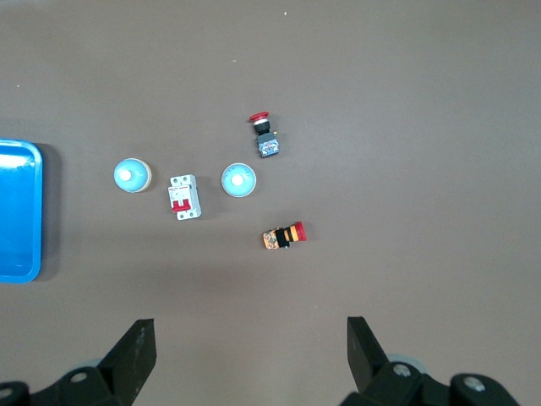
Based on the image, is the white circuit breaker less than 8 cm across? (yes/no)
Yes.

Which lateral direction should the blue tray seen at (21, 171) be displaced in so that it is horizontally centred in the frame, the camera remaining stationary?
Right.

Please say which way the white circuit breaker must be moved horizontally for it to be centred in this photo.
Right.

